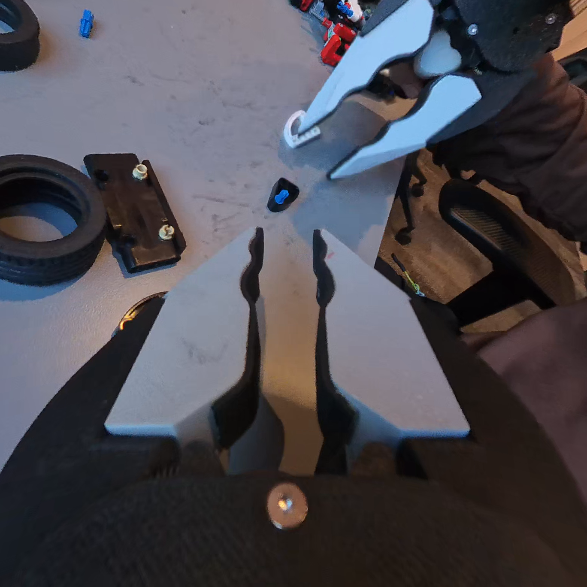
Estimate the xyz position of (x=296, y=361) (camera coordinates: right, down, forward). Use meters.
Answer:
(0.002, 0.033, 0.177)

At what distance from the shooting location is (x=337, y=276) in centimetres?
10.3

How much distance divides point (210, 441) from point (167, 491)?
1.8cm

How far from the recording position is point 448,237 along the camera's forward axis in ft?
5.842

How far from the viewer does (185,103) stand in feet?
0.650

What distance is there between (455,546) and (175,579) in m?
0.036

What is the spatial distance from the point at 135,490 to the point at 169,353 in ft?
0.100

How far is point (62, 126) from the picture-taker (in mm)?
152

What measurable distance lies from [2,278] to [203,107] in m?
0.148

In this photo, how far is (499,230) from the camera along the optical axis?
1.224 feet

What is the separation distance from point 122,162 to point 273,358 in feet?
0.380

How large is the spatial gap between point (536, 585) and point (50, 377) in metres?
0.134

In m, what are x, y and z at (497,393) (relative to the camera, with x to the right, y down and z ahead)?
(0.042, 0.020, 0.073)

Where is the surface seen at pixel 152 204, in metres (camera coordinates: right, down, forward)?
(-0.064, -0.042, 0.155)

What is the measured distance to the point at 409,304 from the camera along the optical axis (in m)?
0.094

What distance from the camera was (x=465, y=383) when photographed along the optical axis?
74mm

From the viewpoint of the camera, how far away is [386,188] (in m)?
0.290

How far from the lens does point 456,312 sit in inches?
20.36
